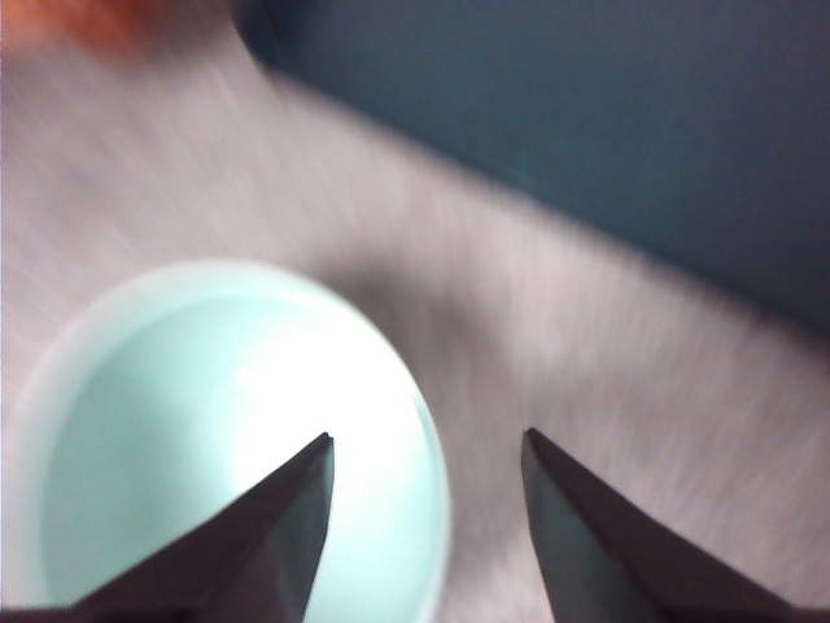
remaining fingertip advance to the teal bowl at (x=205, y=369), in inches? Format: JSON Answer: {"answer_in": 2.8}
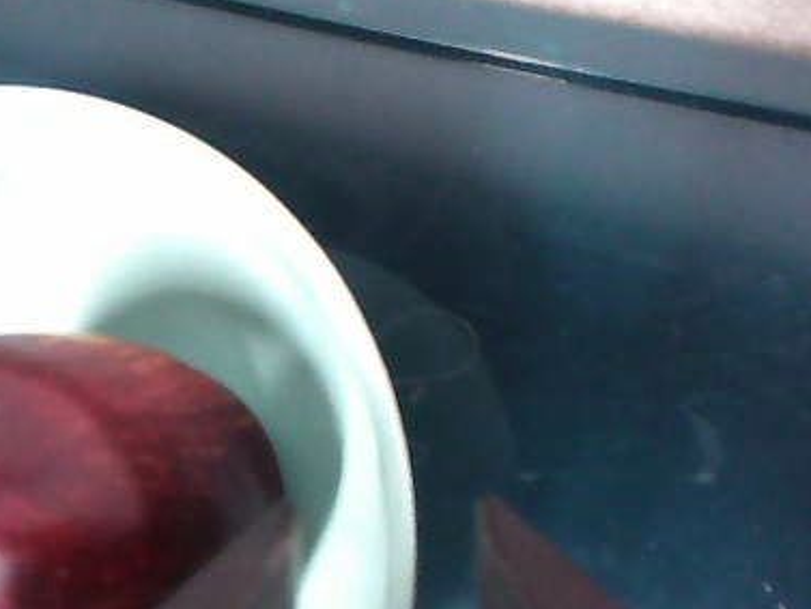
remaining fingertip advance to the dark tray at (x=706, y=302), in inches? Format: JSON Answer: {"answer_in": 1.8}
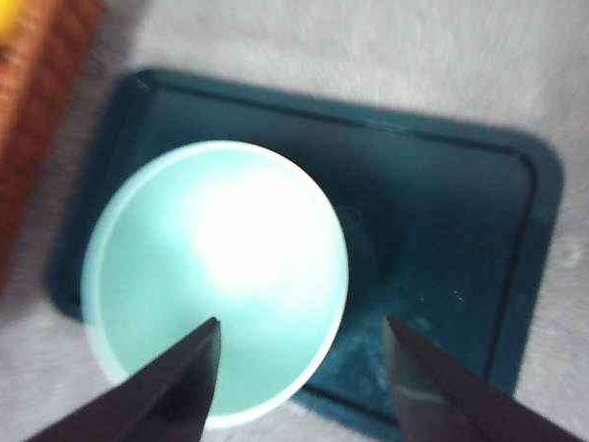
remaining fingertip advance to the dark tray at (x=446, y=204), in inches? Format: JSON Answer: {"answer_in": 4.2}
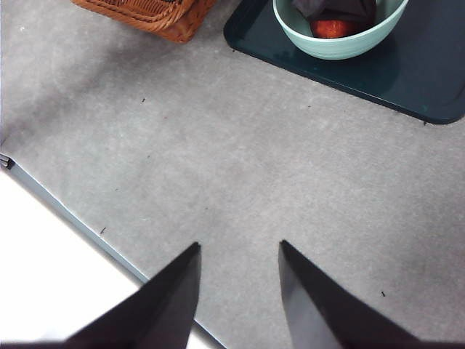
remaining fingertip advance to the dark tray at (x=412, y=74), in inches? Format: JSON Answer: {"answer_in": 8.3}
